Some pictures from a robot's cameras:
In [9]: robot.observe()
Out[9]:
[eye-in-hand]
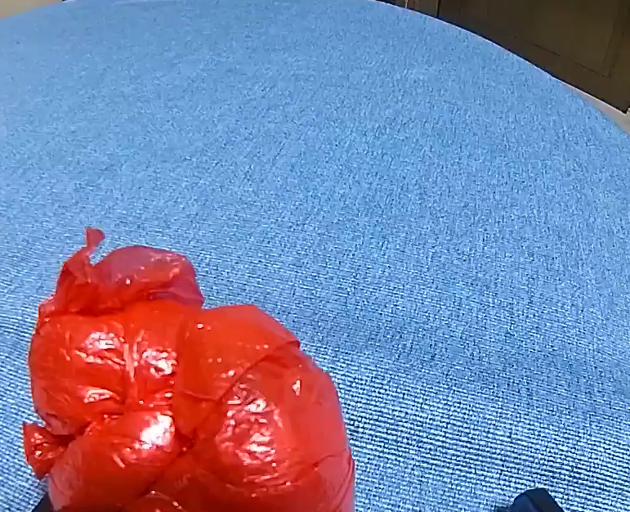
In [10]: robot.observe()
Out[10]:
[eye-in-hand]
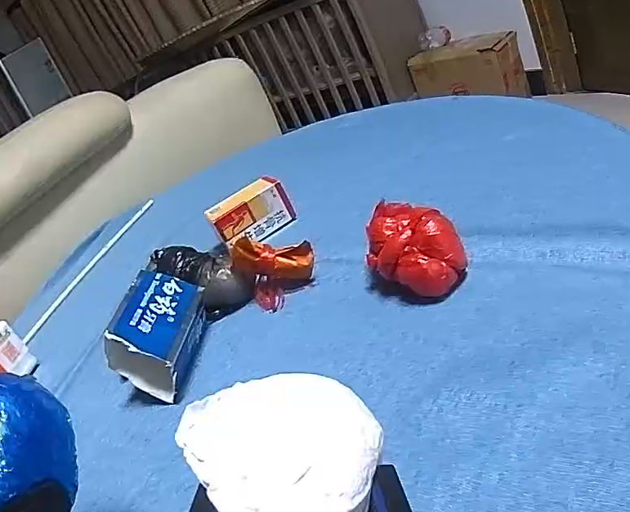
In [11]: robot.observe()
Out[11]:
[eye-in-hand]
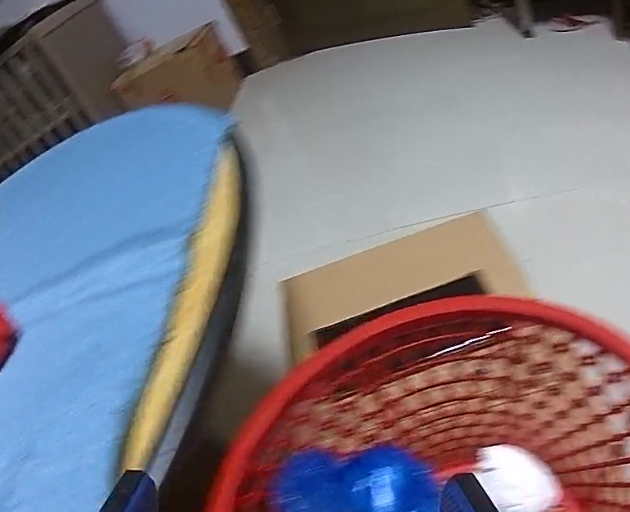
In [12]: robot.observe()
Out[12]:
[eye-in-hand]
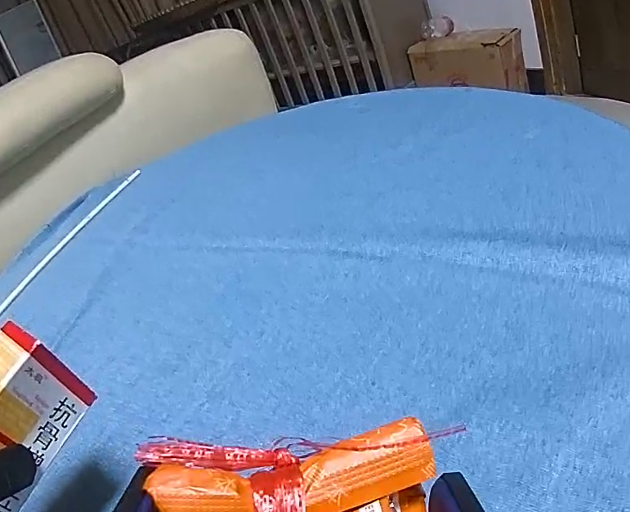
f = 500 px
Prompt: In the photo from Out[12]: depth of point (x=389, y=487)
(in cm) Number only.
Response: 10.4

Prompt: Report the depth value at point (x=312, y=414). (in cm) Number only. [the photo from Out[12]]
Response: 25.6

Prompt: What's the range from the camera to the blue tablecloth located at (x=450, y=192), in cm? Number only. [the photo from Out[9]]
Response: 19.3

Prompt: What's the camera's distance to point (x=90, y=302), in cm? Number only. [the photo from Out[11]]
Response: 31.6

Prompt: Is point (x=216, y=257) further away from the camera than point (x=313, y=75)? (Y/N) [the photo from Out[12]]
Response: N.

